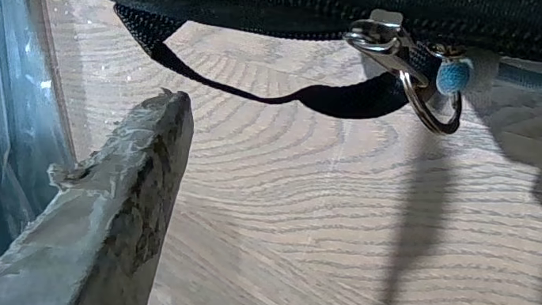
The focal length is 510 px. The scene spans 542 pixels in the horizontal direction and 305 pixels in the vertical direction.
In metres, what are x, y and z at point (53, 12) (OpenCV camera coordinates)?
(-0.187, -0.123, 0.471)

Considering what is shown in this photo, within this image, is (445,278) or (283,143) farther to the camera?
(283,143)

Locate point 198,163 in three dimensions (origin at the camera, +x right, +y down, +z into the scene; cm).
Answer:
(-5.3, 0.8, 39.2)

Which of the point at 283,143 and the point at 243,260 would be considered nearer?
the point at 283,143

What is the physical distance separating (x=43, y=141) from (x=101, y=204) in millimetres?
450

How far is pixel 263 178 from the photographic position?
34.9 centimetres

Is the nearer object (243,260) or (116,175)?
(116,175)

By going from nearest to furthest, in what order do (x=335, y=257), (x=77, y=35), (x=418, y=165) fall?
(x=418, y=165) → (x=335, y=257) → (x=77, y=35)

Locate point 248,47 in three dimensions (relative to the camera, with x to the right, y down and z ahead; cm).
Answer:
(-1.3, -6.7, 32.6)

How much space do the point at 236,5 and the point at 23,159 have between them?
450 mm

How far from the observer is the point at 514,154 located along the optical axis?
227mm

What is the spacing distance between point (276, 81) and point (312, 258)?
0.118m

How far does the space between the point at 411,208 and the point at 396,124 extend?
0.157 feet

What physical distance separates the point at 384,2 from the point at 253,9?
0.101ft

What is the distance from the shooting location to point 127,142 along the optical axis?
4.13 inches

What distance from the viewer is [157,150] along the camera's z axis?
0.105 metres

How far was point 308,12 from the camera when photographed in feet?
0.315

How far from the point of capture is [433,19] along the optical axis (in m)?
0.082

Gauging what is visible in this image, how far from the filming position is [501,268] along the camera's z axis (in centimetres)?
24.8

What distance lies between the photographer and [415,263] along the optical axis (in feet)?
0.933

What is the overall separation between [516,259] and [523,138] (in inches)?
2.48

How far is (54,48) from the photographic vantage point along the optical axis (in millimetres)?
485

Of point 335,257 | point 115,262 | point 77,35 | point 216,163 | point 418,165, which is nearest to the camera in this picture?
point 115,262
